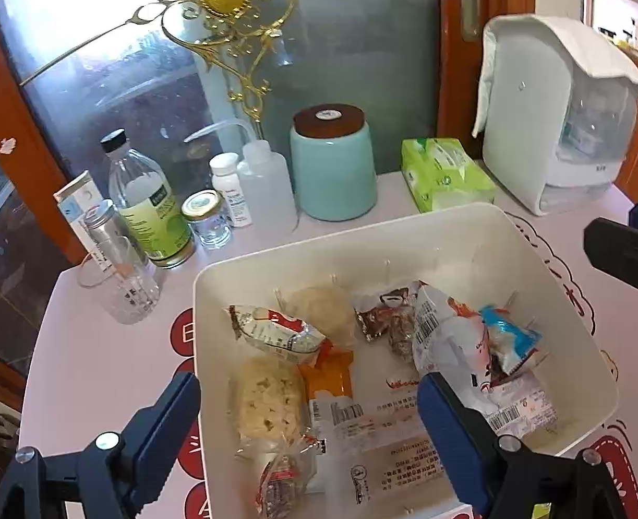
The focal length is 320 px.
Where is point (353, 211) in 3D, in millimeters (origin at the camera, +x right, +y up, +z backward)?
(45, 64, -418)

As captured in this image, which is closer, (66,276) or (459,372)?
(459,372)

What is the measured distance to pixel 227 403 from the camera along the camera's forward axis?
0.231 meters

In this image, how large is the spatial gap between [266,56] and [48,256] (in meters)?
0.599

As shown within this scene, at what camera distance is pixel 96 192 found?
377 millimetres

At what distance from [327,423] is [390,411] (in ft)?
0.156

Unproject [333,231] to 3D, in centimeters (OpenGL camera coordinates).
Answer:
(1.9, 3.7, -42.1)

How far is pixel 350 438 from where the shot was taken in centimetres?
19.8

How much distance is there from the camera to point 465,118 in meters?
0.466

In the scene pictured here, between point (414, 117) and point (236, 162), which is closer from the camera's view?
point (236, 162)

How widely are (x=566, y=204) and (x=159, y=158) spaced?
62.1cm

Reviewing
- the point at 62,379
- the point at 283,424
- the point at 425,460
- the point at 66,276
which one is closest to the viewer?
the point at 425,460

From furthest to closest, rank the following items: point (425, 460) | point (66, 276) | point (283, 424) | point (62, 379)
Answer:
point (66, 276), point (62, 379), point (283, 424), point (425, 460)

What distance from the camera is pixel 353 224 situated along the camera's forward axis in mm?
425

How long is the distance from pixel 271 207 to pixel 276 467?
0.967 ft

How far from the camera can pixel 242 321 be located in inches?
8.95

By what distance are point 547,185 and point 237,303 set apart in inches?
16.82

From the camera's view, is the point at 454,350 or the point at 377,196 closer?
the point at 454,350

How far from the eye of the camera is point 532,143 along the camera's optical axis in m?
0.342

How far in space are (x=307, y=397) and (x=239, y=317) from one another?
9.0 centimetres

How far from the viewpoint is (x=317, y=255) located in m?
0.299

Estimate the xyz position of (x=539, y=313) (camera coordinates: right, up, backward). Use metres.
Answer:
(0.213, -0.046, -0.254)

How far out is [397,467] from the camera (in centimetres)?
18.1
